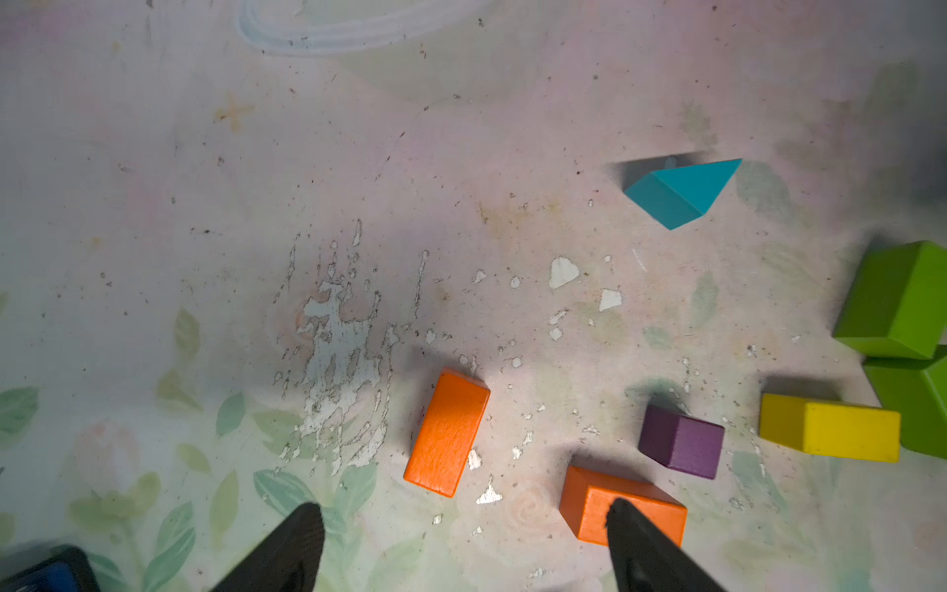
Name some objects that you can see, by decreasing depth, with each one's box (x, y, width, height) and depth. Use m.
1. teal triangular block: [652, 159, 90, 56], 0.188 m
2. yellow block: [760, 393, 141, 69], 0.188 m
3. purple cube: [638, 405, 87, 75], 0.184 m
4. orange block: [559, 466, 128, 80], 0.182 m
5. orange block: [404, 368, 86, 130], 0.177 m

